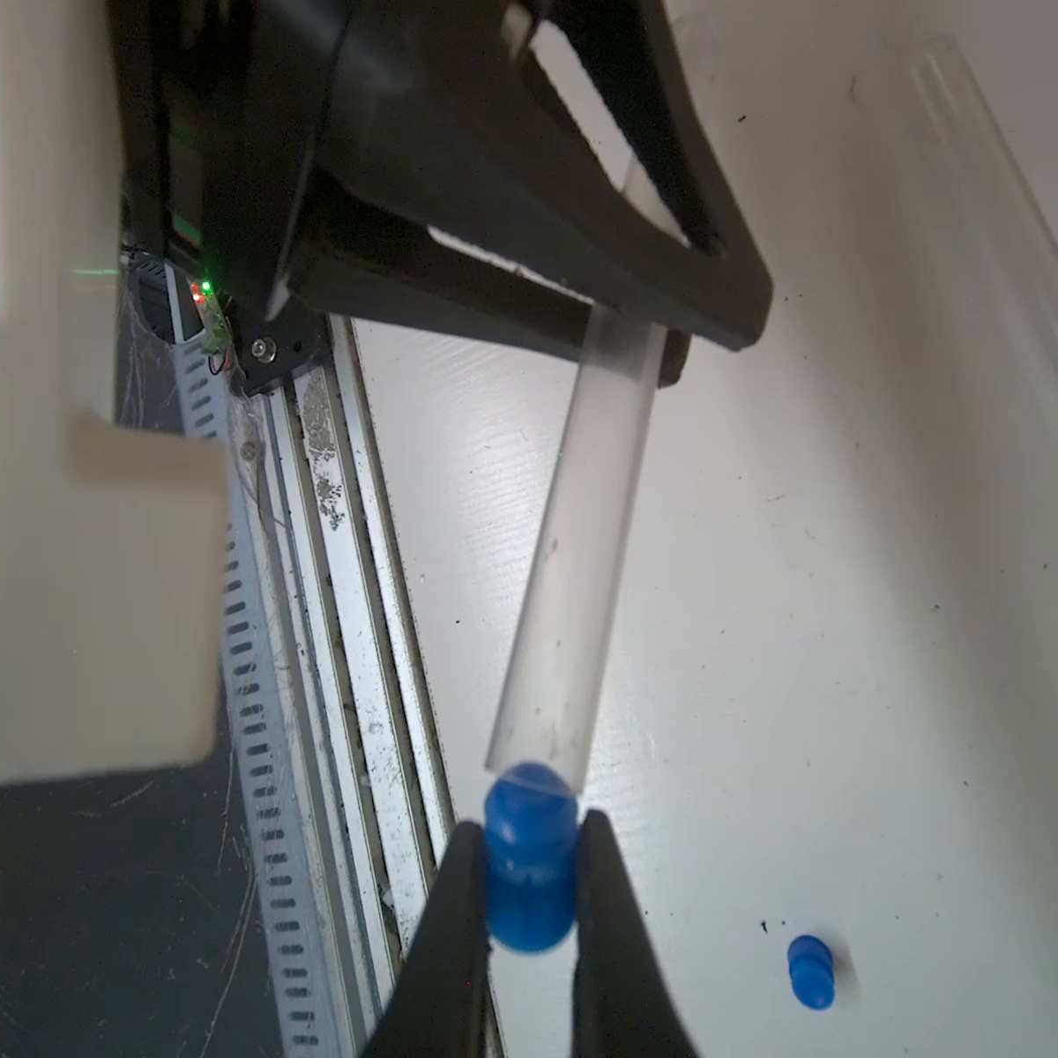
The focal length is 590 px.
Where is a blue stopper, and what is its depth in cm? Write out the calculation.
Pixel: (532, 802)
Edges: (487, 858), (575, 858)
Span in the image = 575 - 487 = 88 px
True span ≈ 1.3 cm
Depth = focal length * true span / span in the image = 590 * 1.3 / 88 = 8.7 cm
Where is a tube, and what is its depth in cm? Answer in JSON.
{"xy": [996, 196], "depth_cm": 21.7}
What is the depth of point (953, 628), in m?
0.216
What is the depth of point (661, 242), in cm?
9.7
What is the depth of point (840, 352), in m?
0.234
